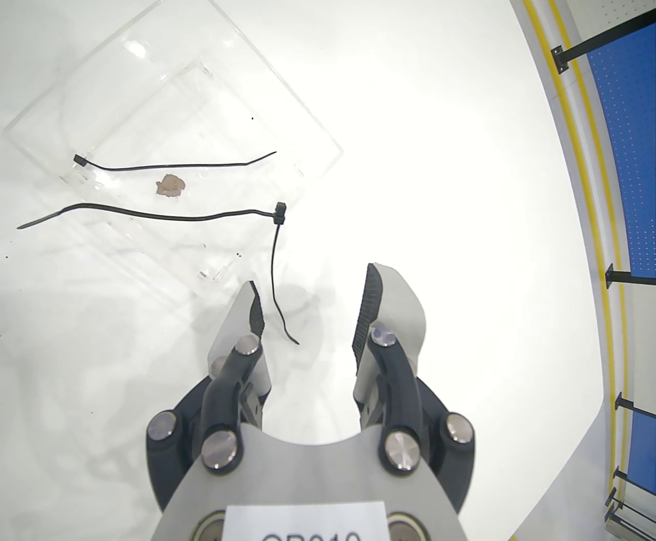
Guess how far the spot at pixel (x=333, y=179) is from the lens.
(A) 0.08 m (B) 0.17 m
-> B
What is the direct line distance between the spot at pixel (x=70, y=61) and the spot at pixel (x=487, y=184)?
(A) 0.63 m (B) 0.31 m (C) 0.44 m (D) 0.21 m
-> B
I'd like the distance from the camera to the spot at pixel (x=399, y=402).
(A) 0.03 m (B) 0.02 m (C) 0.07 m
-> C
